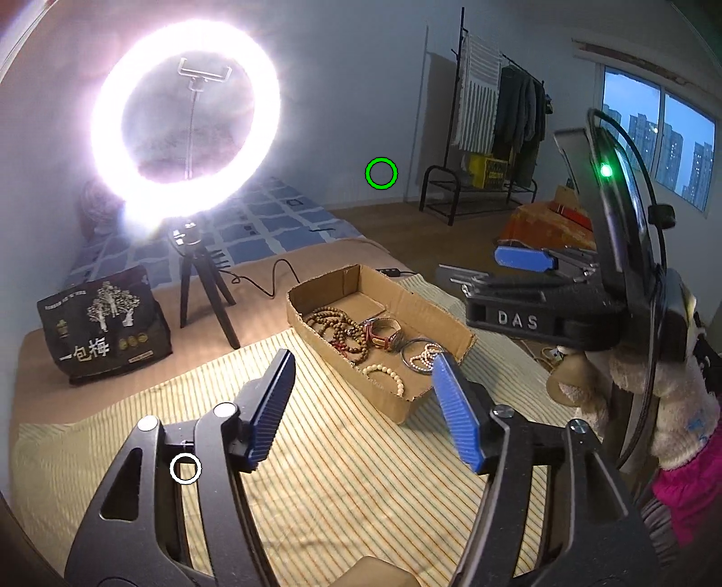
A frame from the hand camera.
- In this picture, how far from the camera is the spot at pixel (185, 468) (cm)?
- approx. 22.5 centimeters
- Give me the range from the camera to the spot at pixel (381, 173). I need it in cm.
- approx. 202.2 centimeters
